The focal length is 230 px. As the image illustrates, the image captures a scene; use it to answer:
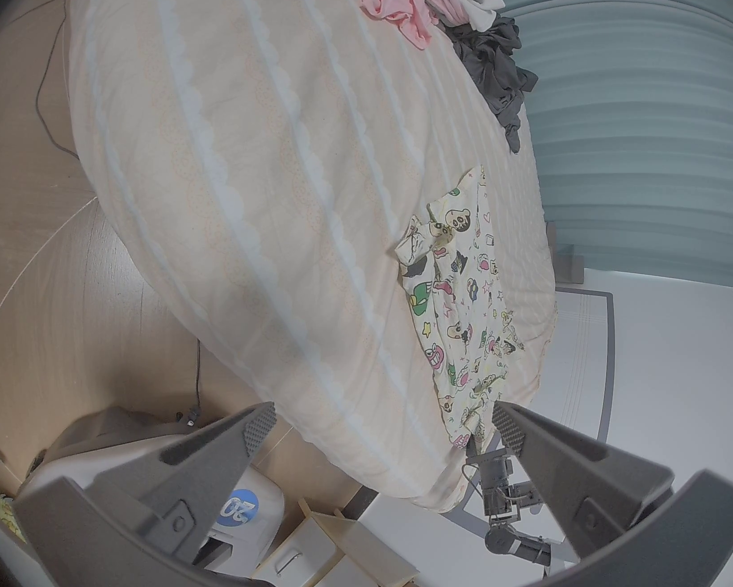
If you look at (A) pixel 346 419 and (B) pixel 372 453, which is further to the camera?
(B) pixel 372 453

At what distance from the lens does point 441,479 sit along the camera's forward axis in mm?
473

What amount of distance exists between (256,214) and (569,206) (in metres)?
1.846

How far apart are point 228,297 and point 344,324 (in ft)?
0.356

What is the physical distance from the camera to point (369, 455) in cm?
29.2

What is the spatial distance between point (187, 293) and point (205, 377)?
0.463 m

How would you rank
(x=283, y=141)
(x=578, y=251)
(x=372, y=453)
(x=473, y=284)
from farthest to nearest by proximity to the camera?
1. (x=578, y=251)
2. (x=473, y=284)
3. (x=372, y=453)
4. (x=283, y=141)

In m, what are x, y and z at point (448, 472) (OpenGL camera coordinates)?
(0.210, -0.475, -0.491)

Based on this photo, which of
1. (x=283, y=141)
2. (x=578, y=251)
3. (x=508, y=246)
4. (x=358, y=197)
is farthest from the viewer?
(x=578, y=251)

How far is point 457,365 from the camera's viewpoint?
0.396m

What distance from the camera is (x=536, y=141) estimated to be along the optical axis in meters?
1.026

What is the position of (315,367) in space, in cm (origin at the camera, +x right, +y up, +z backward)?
(-5.0, -7.1, -21.6)

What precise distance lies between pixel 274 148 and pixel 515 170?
791 millimetres

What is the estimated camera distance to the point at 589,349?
0.851 meters

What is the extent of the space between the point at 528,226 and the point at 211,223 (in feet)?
3.347

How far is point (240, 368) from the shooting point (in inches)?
8.42

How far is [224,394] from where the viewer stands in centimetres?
52.5

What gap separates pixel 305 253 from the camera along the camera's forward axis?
0.192 meters

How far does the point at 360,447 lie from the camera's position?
27.8cm

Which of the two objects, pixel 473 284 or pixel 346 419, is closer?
pixel 346 419

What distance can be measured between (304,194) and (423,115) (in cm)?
22.9

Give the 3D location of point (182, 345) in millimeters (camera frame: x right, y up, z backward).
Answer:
(-429, -119, -452)

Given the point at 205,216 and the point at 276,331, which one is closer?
the point at 205,216
